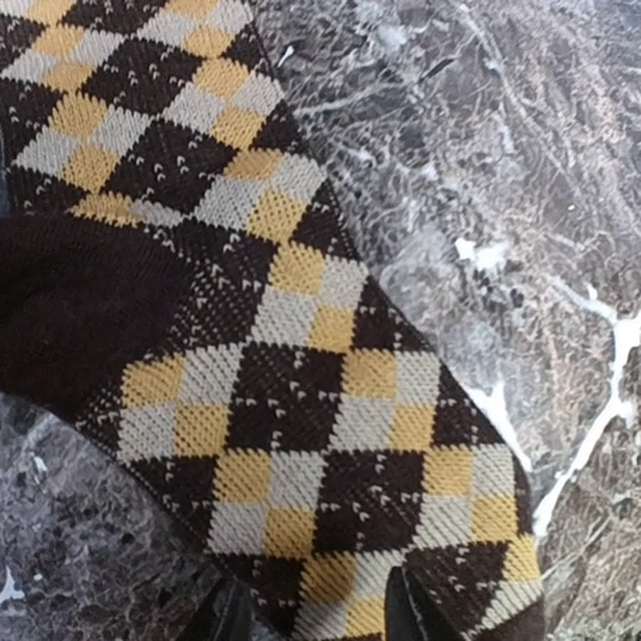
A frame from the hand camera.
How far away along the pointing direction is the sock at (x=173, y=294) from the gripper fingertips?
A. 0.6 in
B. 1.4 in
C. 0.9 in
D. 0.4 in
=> B
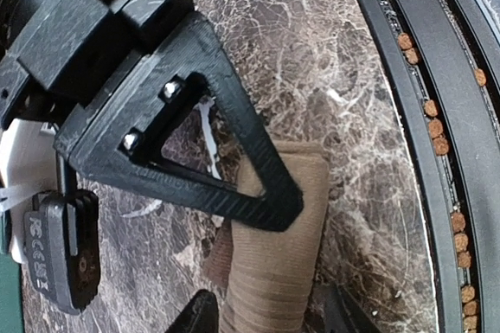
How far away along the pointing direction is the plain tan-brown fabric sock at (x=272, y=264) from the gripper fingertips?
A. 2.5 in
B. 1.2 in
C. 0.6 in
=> C
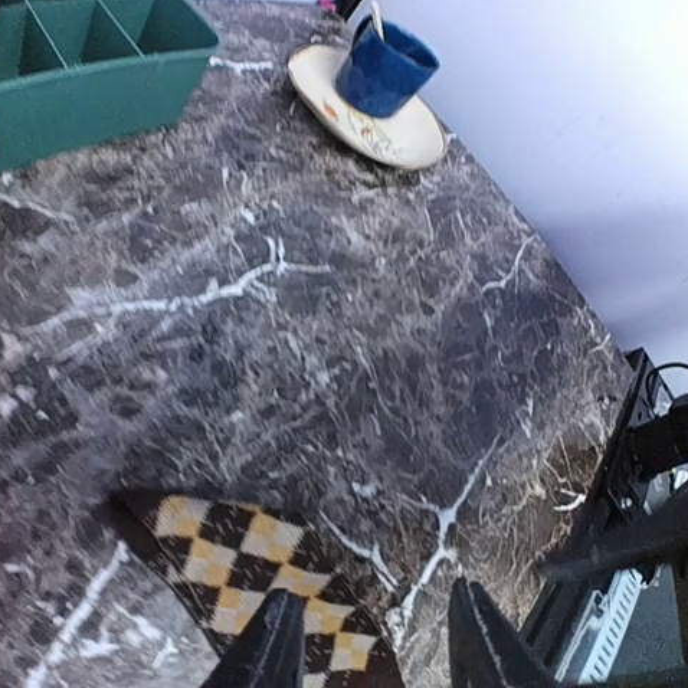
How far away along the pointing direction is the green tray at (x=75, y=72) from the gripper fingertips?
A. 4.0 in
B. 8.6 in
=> B
